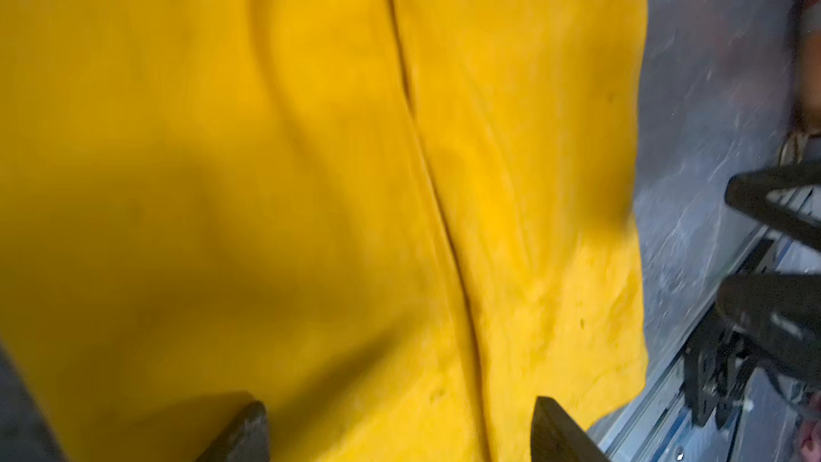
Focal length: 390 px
You point straight at the cloth located at column 255, row 121 after moving 3.4 cm left and 6.5 cm up.
Ignoring sideways offset, the cloth located at column 255, row 121 is ahead of the fingertips along the approach axis by 2.5 cm.
